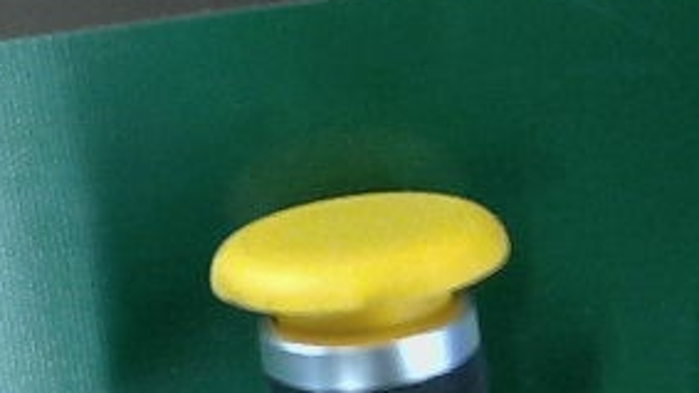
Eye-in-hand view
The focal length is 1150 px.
| camera-to-yellow button at pixel (371, 265) distance | 6.0 inches |
| the yellow button at pixel (371, 265) estimated length | 1.6 inches |
